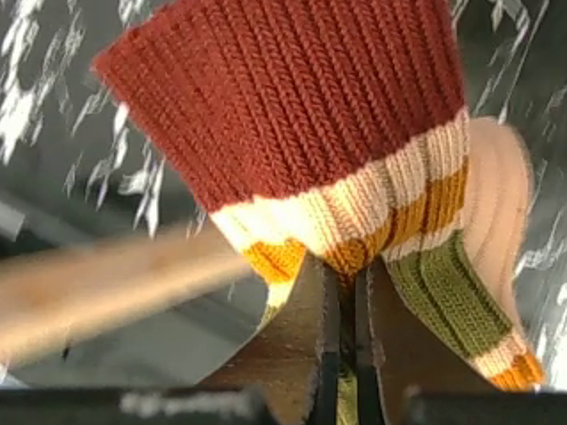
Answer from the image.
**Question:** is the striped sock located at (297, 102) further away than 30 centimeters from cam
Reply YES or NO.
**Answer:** NO

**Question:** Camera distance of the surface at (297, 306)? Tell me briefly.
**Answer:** Around 11.2 centimeters.

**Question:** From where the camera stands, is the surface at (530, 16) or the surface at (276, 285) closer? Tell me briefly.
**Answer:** It's the surface at (276, 285).

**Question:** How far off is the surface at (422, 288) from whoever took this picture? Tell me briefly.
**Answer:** Maybe 14.2 centimeters.

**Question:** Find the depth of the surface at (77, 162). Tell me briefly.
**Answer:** About 50.7 centimeters.

